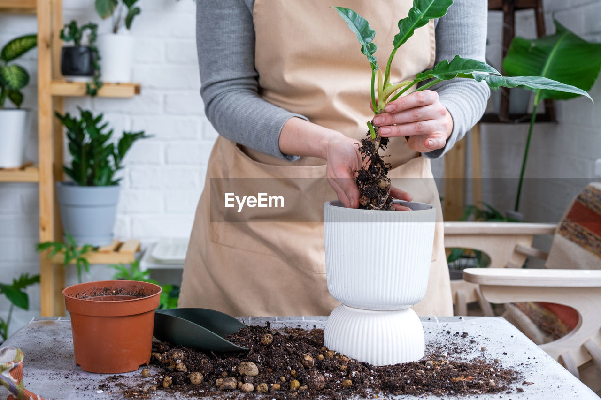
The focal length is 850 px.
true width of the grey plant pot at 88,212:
7.2 inches
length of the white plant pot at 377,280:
7.5 inches
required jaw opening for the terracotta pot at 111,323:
4.4 inches
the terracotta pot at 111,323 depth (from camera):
39.5 inches
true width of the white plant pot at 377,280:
4.9 inches
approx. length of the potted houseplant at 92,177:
13.1 inches
